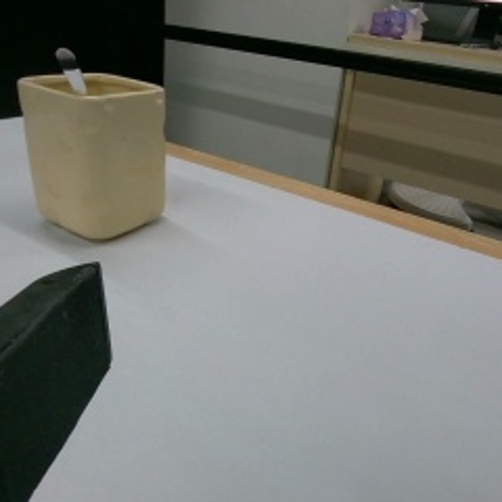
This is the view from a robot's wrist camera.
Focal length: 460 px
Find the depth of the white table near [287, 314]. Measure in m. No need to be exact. 0.29 m
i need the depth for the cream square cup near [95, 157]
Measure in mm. 307 mm
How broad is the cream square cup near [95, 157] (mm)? 95 mm
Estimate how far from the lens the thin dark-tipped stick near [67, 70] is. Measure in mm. 276 mm
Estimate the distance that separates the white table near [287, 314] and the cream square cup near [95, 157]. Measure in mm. 167 mm
